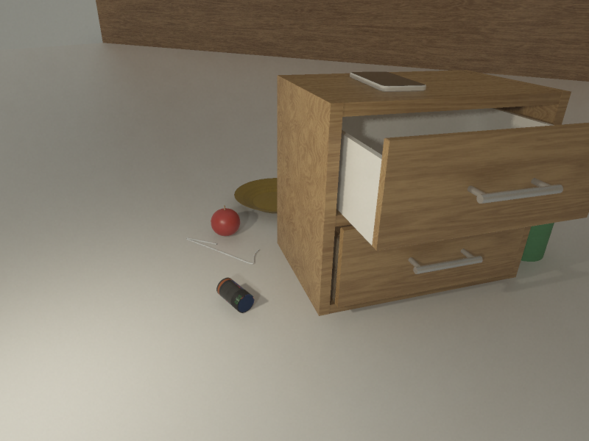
Between point (297,204) and point (315,186), the more distant from the lens is point (297,204).
Between point (152,298) and point (196,379), the nearer to the camera turns out to be point (196,379).
A string stretched from the battery at (235,295) to the phone at (387,81) would measure 15.8 in.
From point (297,204) to point (152,298) it is 11.3 in.
The real-world distance between point (407,263) and point (294,101) is approximately 12.2 in.
Between point (530,170) and point (294,101), the more distant from the lens is point (294,101).
From point (196,379) to point (315,186) it is 12.1 in.
The phone at (387,81) is at a depth of 25.1 in.
